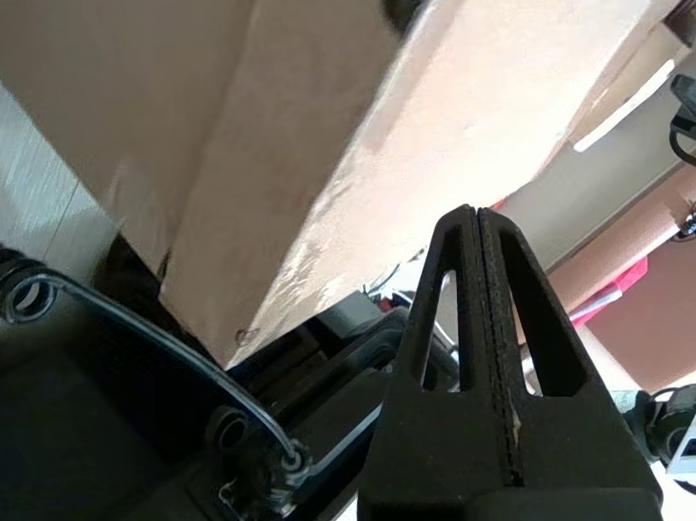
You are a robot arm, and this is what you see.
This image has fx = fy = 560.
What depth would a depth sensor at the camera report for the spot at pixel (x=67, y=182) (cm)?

37.2 cm.

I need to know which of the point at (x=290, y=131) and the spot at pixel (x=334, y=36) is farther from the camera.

The point at (x=290, y=131).

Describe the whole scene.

A black gripper with cut-out fingers points into a cluttered indoor space. A big cardboard box fills much of the upper part, with black equipment and a cable at the lower left. More brown surfaces, something bright pink and other black items appear on the right, and part of a pale floor shows at the left edge.

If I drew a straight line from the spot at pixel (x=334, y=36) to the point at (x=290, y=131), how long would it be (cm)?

3.2 cm.

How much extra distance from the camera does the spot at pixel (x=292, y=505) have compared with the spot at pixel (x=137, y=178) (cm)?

11.2 cm.

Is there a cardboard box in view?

Yes, there is.

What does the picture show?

A black two-fingered gripper in front of cardboard boxes, with dark equipment and cables nearby.

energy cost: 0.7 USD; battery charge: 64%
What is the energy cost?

0.7 USD

